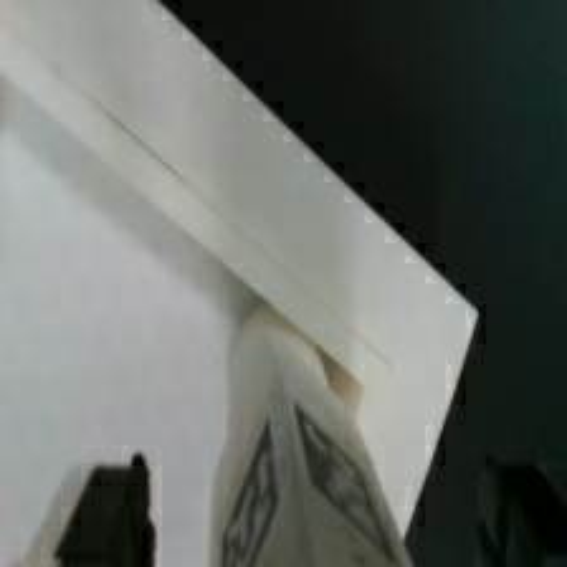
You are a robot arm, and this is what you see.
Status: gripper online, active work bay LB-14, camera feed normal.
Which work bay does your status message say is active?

The active work bay is LB-14.

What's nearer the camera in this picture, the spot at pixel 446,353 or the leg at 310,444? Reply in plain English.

The leg at 310,444 sits closer.

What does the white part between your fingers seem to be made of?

Probably plastic.

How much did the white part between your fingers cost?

Can't tell from the photo.

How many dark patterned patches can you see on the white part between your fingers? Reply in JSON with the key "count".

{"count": 2}

